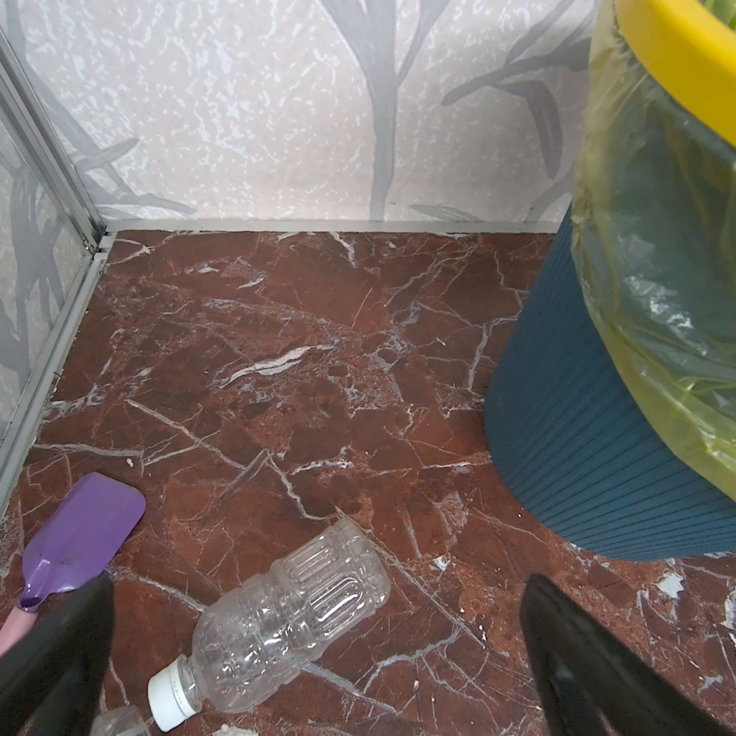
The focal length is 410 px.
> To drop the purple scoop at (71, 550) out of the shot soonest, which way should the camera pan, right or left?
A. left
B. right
B
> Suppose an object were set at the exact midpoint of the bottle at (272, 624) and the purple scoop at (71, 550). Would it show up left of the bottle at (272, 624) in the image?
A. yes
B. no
A
